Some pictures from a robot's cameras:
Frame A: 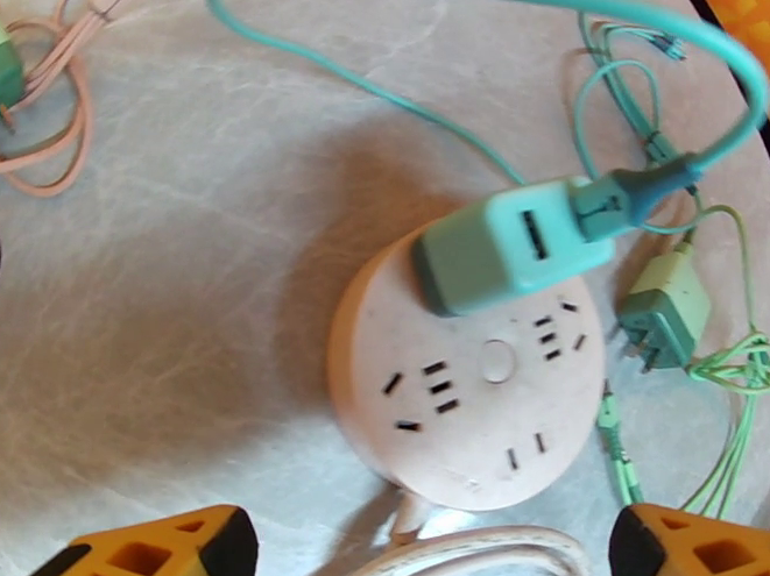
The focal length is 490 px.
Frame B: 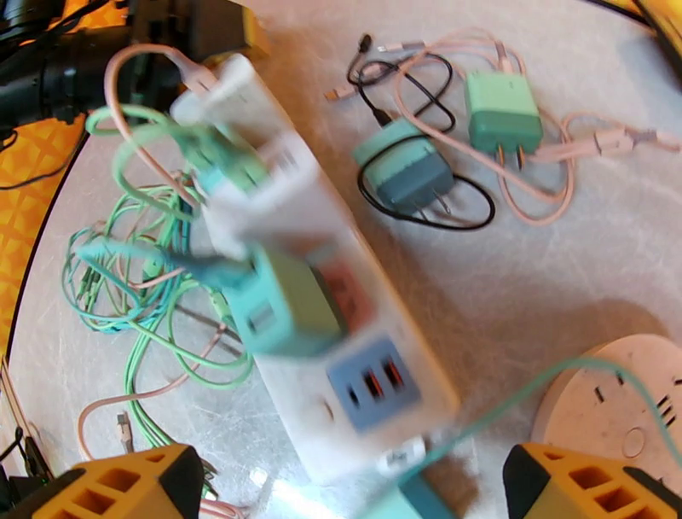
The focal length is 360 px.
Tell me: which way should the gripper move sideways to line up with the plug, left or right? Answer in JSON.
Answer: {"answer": "right"}
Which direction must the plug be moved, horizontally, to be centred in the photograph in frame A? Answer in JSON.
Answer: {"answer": "left"}
